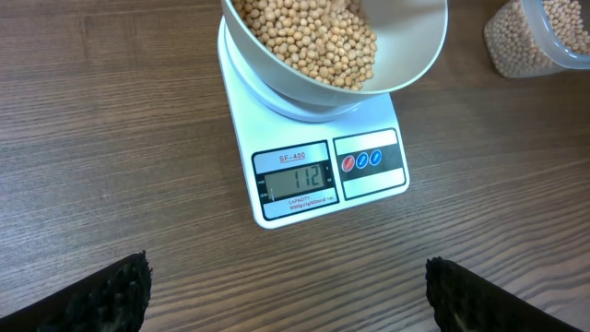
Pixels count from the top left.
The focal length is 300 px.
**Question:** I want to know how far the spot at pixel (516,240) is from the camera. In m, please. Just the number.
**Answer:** 0.329

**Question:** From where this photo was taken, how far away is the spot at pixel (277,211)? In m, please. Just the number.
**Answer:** 0.241

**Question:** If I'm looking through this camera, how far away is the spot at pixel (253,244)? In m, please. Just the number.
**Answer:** 0.246

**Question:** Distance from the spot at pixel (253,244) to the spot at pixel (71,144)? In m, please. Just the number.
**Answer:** 0.158

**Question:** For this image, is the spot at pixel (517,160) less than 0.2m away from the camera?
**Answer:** Nope

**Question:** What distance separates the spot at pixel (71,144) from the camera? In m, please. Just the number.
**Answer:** 0.222

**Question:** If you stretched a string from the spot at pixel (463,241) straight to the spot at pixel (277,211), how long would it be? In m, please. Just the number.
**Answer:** 0.203

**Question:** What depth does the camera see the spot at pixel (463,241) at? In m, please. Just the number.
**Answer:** 0.308

